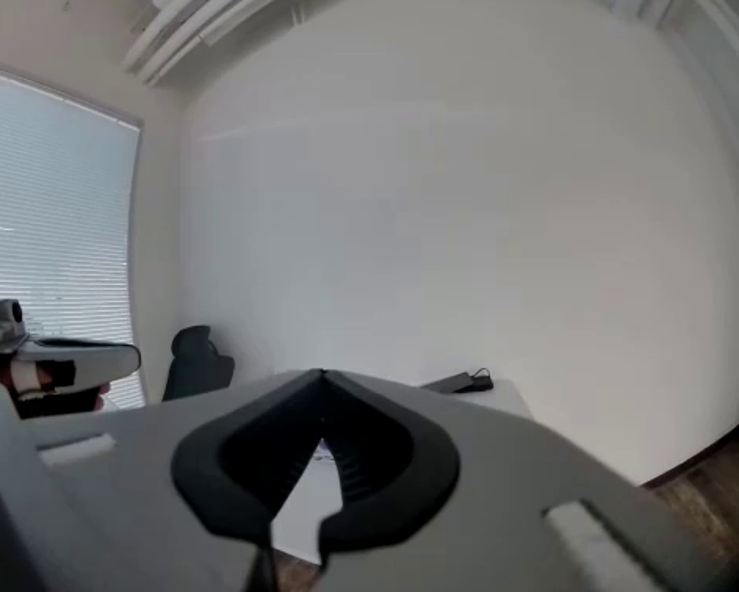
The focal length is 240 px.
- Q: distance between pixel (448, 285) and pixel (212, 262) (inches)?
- ~42.8 inches
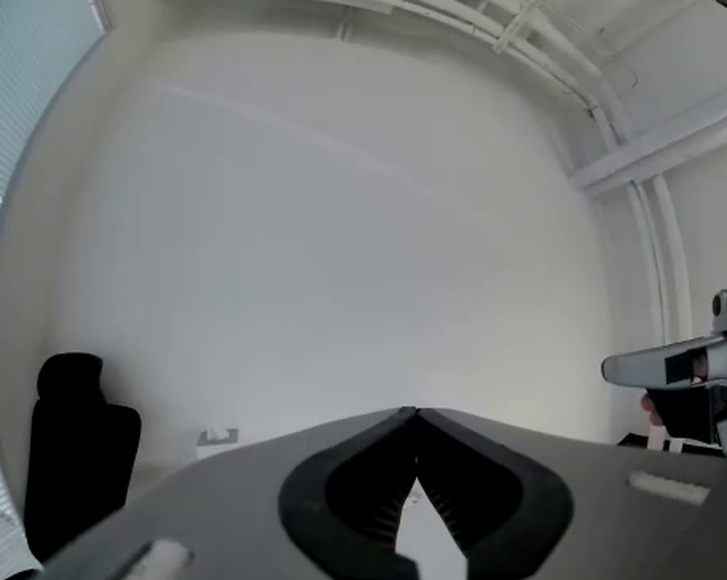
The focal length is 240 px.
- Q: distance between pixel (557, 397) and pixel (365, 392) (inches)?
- ~38.0 inches
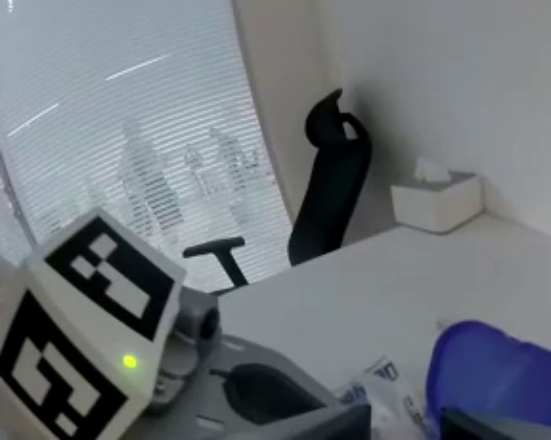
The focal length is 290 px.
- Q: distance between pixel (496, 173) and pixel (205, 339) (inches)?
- ~18.1 inches
